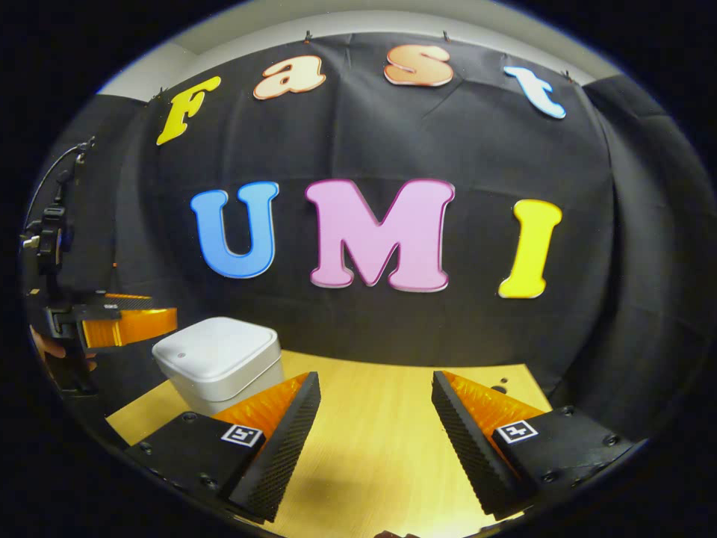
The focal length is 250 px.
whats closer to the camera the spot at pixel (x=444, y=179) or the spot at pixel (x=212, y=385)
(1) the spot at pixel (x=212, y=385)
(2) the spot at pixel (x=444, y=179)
1
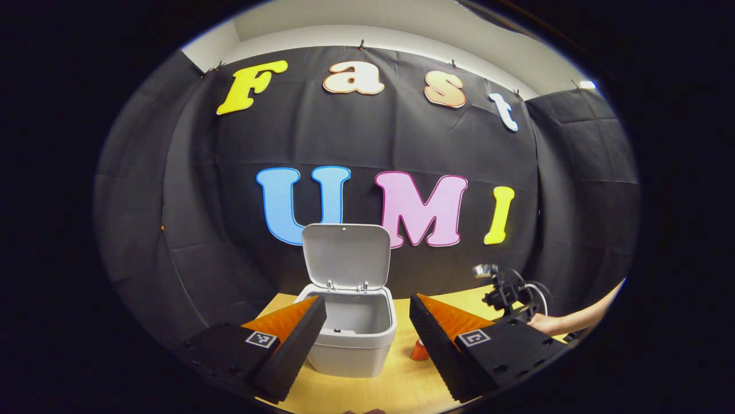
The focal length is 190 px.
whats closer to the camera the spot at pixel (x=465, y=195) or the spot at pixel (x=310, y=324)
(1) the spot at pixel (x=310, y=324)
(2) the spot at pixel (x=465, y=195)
1
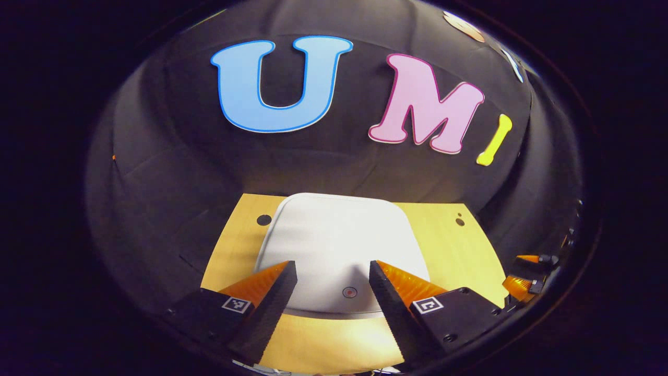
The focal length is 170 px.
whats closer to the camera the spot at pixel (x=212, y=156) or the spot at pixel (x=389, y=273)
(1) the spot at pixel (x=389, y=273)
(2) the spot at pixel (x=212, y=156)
1
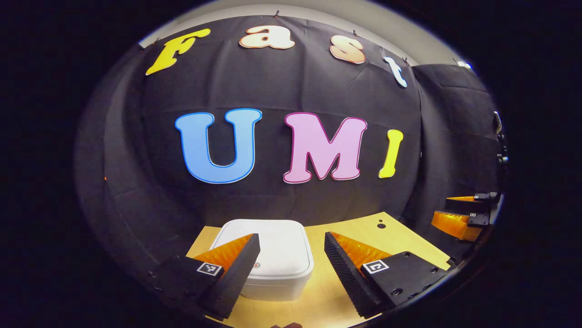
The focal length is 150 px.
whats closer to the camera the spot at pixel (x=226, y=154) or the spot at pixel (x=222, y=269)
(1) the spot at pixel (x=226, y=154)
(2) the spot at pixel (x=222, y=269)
2
